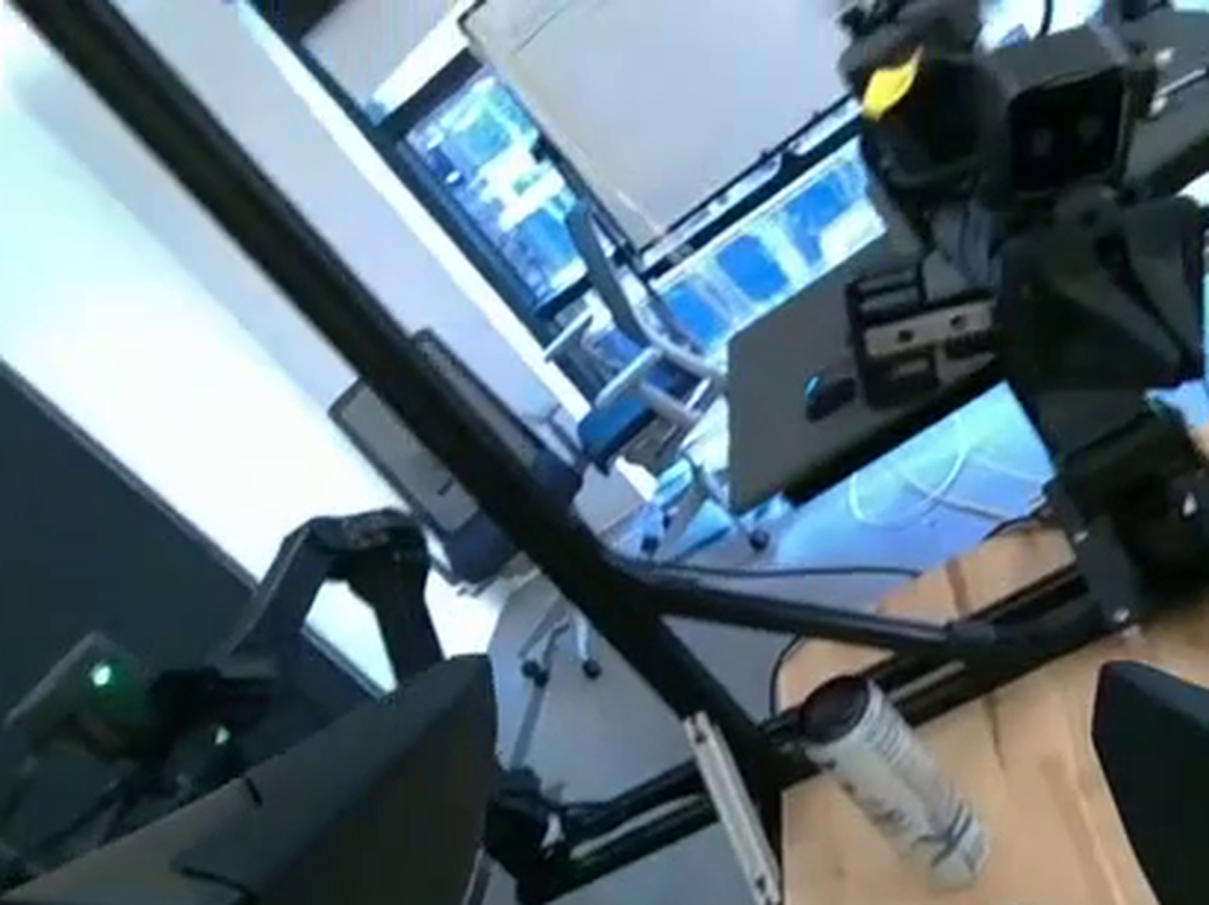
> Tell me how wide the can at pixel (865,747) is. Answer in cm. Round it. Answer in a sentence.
For the can at pixel (865,747), the width is 5 centimetres.
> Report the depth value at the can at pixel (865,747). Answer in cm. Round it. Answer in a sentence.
The distance from the camera to the can at pixel (865,747) comes out to 56 centimetres.
